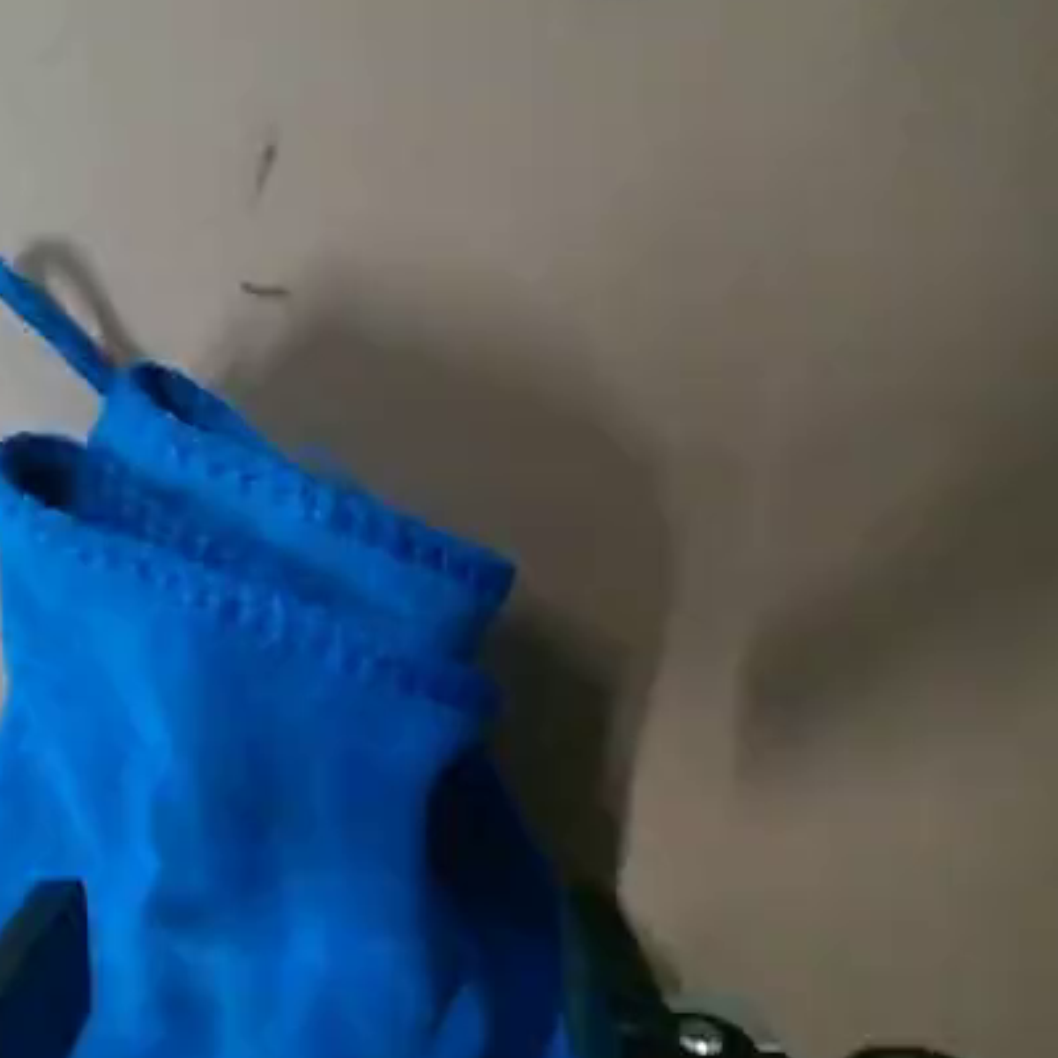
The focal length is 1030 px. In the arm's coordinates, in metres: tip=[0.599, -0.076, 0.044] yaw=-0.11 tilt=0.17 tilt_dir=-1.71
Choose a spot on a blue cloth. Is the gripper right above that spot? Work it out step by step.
Blue cloth: at (228, 789)
Where the gripper would land: (330, 910)
Offset right in the picture ≈ -0.012 m
Offset up in the picture ≈ 0.027 m
Picture right, in the arm's axes = (cos(yaw), sin(yaw)) = (cos(-0.11), sin(-0.11)) = (0.994, -0.110)
Picture up, in the arm's axes = (-sin(yaw), cos(yaw)) = (0.110, 0.994)
Move = offset right * picture right + offset up * picture up = -0.012 * (0.994, -0.110) + 0.027 * (0.110, 0.994) = (-0.009, 0.028) m
Goal = tip + move = (0.599, -0.076) + (-0.009, 0.028) = (0.590, -0.048) m
Length of the move = sqrt((-0.009)^2 + 0.028^2) = 0.029 m
Lined up (within 0.02 m)? 0.029 >= 0.02, so no
